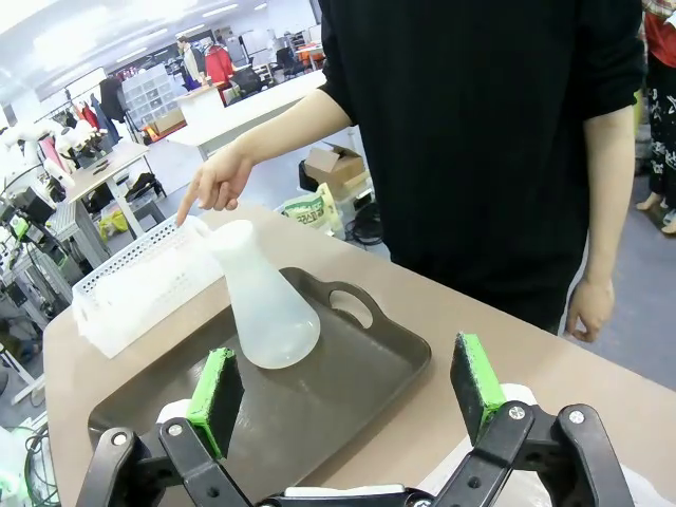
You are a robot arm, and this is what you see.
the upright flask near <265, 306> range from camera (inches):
15.8
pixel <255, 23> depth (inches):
201.0
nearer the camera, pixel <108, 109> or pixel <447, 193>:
pixel <447, 193>
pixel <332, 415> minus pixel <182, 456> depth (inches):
11.8
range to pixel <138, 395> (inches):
18.0
